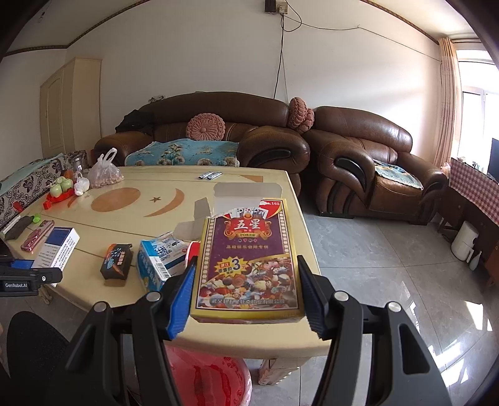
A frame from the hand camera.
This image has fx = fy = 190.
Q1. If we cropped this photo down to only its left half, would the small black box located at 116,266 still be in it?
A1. yes

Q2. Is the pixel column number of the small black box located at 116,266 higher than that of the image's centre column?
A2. no

